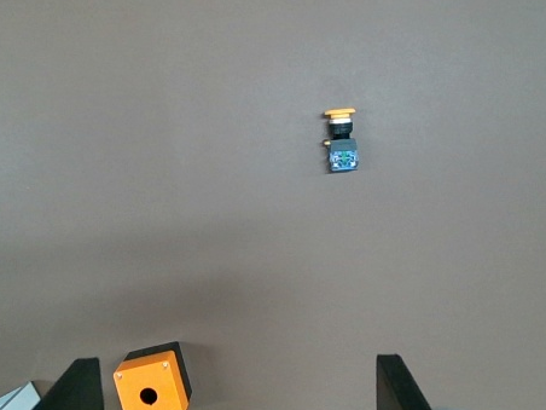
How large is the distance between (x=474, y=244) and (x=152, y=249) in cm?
42.6

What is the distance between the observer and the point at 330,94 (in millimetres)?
597

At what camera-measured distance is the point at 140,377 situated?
1.891ft

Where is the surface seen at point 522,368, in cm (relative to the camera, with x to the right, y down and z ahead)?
(33.9, 22.2, 63.8)

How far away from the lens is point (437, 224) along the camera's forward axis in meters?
0.616

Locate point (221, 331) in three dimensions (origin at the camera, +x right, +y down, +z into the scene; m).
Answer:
(-0.069, 0.171, 0.635)

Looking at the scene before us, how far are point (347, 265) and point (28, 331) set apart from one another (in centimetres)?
44.3

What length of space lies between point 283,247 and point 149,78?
28.0 cm

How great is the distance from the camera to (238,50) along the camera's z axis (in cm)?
59.2

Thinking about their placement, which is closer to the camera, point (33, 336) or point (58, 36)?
point (58, 36)

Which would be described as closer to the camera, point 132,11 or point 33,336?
point 132,11

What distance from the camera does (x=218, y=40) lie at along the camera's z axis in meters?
0.591

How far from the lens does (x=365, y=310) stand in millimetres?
630

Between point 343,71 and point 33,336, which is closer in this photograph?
point 343,71

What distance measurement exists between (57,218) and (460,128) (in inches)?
21.36

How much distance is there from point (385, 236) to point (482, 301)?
15.9cm

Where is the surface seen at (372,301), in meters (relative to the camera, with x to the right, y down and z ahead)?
(0.133, 0.129, 0.629)

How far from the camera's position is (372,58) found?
592mm

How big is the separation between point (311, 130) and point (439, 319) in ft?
1.006

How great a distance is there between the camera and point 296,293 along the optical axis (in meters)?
0.628

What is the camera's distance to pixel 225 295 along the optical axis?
629 millimetres
